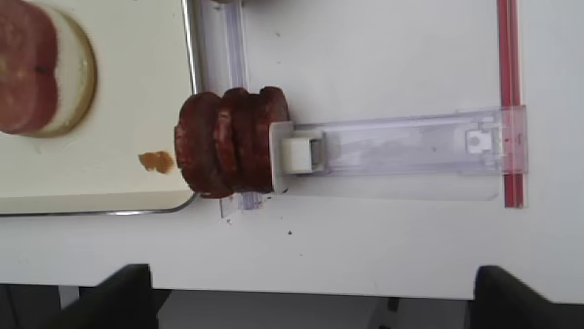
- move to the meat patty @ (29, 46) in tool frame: Left: 0.185 m / up: 0.034 m / forward: 0.225 m
